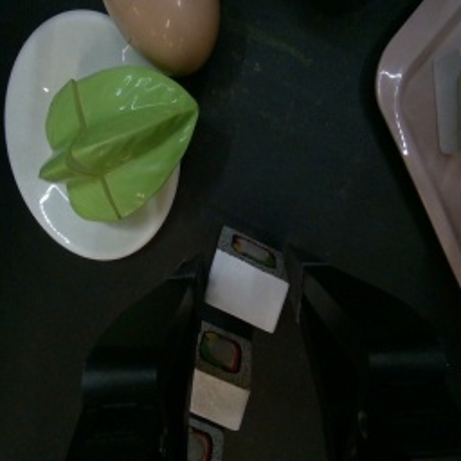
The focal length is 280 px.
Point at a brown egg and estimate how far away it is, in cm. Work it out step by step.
Position in the image: (166, 22)
Edges: (125, 37), (216, 37)
Apparent size = 216 - 125 = 91 px
Physical size: about 4.1 cm
Depth = focal length * physical size / apparent size = 280 * 4.1 / 91 = 12.6 cm
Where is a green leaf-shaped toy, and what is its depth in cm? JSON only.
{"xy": [119, 141], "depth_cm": 11.4}
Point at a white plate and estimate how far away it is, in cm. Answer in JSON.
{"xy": [36, 130], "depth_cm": 15.5}
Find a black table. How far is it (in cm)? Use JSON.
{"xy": [343, 162], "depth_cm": 15.5}
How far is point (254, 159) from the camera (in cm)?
15.9
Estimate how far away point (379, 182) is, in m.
0.155
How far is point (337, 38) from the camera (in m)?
0.146
